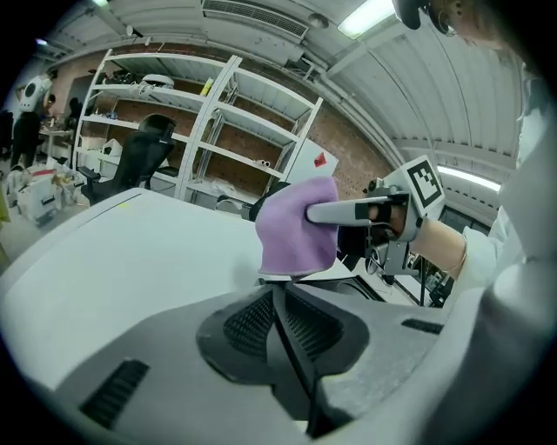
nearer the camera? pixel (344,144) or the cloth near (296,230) the cloth near (296,230)
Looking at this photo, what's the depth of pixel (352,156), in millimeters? 2173 millimeters
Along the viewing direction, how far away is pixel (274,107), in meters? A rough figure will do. 1.48 meters
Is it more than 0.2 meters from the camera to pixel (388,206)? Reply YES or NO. NO
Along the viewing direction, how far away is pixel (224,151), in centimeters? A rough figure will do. 114 centimeters
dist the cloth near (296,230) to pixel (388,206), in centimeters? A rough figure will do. 12 centimeters
